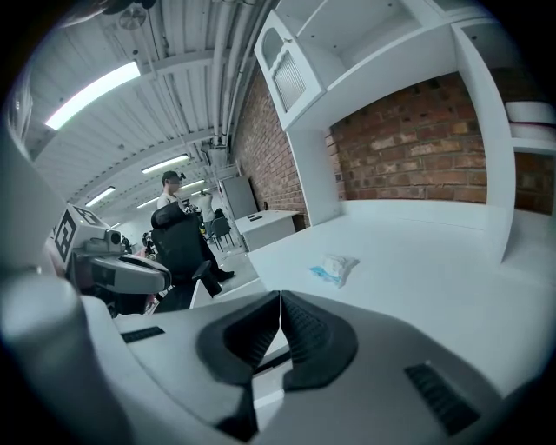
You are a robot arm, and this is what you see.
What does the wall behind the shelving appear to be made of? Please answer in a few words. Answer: It appears to be brick.
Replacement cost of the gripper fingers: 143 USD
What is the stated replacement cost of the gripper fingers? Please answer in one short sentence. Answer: The stated replacement cost of the gripper fingers is 143 USD.
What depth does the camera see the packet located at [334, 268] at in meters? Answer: around 0.28 meters
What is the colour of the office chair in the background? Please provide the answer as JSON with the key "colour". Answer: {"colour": "black"}
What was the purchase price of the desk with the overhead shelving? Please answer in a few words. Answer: Cannot be determined from the photo.
